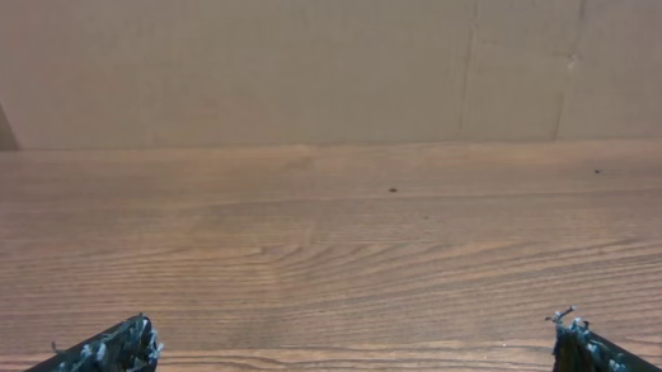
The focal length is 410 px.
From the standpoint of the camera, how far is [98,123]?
63.4 cm

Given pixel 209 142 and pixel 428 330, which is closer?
pixel 428 330

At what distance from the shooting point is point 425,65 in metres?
0.566

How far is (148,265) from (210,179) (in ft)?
0.562

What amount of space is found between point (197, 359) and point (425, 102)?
44.6 cm

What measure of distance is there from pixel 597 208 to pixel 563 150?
15.9cm

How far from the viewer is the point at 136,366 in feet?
0.291

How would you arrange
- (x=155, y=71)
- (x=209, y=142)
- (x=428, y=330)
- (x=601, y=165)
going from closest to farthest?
(x=428, y=330), (x=601, y=165), (x=155, y=71), (x=209, y=142)

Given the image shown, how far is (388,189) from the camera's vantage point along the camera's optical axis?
0.493 m

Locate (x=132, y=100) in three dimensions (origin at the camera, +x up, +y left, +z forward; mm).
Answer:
(121, 282, 614)

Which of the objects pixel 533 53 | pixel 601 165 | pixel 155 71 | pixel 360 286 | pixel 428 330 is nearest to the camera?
pixel 428 330

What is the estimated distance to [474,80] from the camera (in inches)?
22.52

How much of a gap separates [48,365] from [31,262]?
0.417 meters

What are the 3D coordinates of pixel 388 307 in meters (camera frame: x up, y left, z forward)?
(-0.098, -0.046, 0.326)

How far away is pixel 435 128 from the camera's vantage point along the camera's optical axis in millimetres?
608

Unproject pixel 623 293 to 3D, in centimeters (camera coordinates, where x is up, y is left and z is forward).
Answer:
(-8.9, -24.2, 31.9)

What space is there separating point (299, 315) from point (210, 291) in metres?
0.085

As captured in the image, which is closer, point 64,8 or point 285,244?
point 285,244

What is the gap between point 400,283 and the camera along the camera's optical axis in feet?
1.144

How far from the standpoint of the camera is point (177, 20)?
0.559m

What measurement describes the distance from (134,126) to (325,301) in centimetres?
44.9

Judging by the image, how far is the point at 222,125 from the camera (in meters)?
0.623

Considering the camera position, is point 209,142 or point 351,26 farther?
point 209,142
